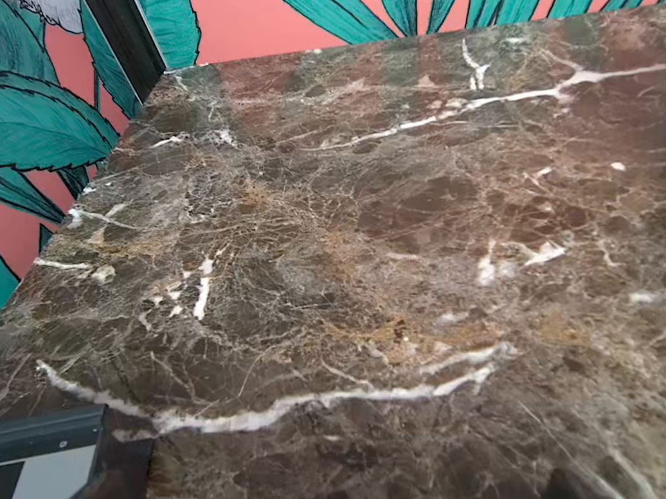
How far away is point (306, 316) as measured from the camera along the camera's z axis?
0.704 feet

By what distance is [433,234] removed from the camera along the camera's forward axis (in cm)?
23.2

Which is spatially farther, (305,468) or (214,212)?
(214,212)

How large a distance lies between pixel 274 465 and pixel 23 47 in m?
0.35

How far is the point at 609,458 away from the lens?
15.3 cm

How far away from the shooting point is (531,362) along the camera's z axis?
0.587 feet

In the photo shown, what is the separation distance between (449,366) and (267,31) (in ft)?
1.18

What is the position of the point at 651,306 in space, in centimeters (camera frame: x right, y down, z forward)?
(13.4, 2.2, 18.4)

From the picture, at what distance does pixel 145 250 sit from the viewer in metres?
0.27

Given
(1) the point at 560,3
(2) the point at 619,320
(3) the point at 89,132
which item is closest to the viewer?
(2) the point at 619,320

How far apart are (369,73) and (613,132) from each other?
0.18m

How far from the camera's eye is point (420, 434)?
0.558 feet

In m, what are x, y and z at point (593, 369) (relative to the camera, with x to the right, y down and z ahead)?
(0.103, 0.044, 0.173)

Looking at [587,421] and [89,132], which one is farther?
[89,132]

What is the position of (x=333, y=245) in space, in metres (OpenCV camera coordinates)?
(0.000, -0.002, 0.240)

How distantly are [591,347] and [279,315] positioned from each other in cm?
13.9

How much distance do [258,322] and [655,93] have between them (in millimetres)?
269

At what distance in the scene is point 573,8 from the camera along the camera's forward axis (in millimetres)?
371

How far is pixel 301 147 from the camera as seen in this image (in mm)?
303

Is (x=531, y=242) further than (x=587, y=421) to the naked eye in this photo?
Yes

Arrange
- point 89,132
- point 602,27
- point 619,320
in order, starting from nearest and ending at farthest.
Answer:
1. point 619,320
2. point 602,27
3. point 89,132

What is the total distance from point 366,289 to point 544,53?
0.744 feet

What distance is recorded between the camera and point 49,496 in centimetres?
14.5
